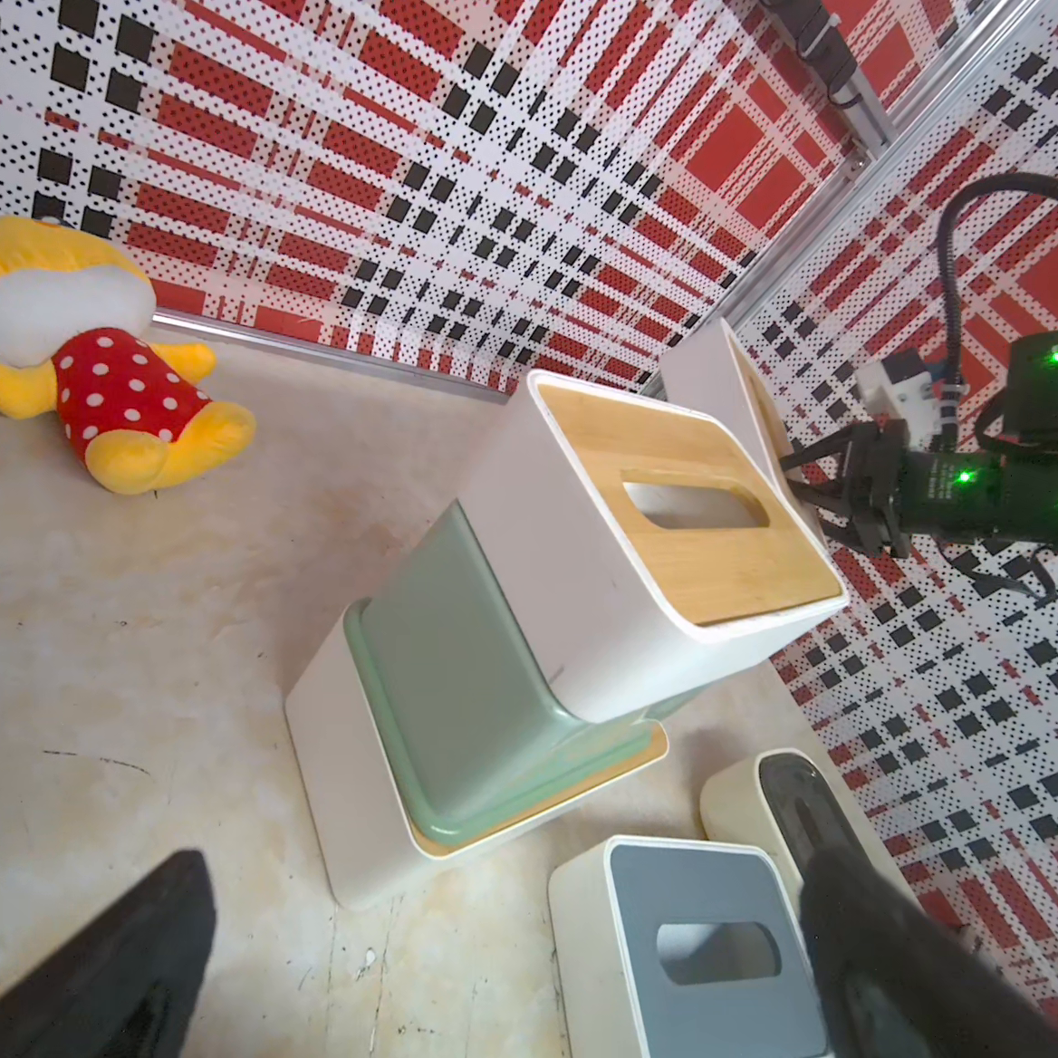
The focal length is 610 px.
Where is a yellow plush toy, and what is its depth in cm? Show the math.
Pixel: (47, 303)
Edge pixels: (6, 414), (152, 287)
Span in pixels = sqrt((152 - 6)**2 + (414 - 287)**2) = 194 px
Physical span ~ 11.9 cm
Depth = focal length * physical span / span in pixels = 610 * 11.9 / 194 = 37.4 cm
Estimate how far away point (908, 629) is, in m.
0.731
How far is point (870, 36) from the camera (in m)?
0.622
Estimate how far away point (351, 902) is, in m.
0.324
